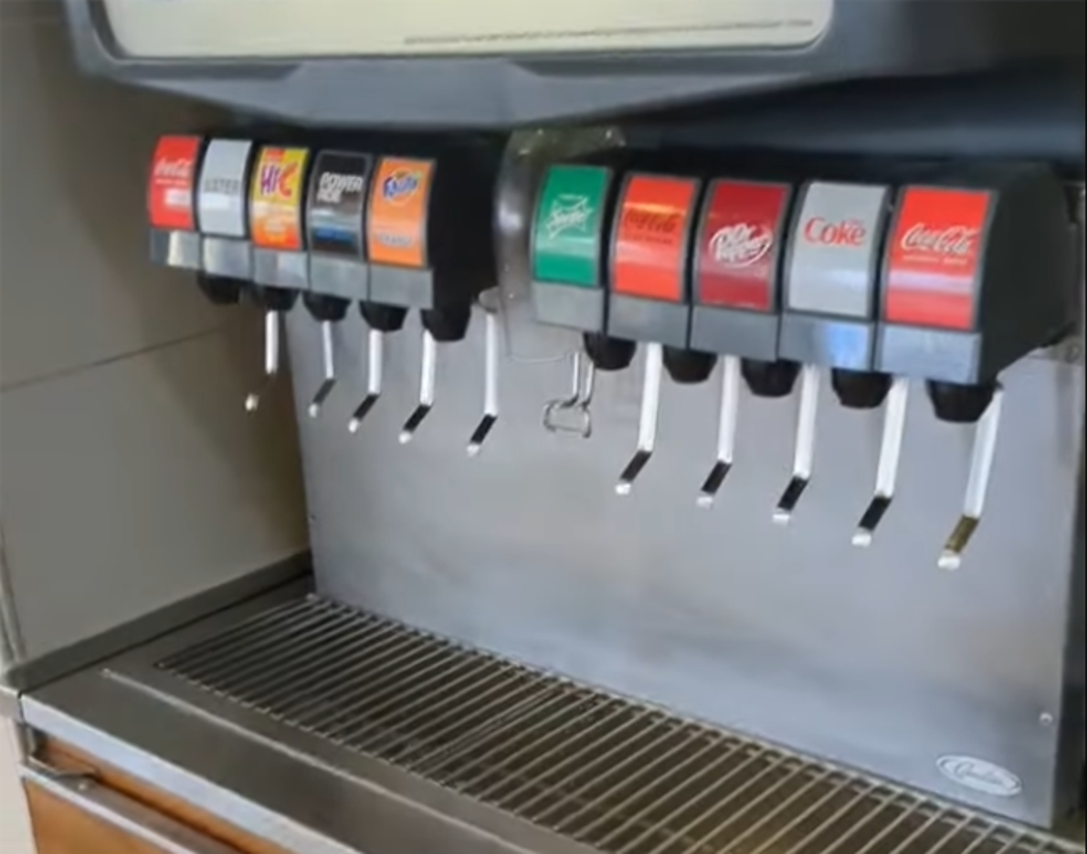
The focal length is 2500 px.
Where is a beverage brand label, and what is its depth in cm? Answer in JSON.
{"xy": [936, 257], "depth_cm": 139.2}
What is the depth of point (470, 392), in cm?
186.1
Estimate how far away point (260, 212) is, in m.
1.737
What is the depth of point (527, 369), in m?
1.796
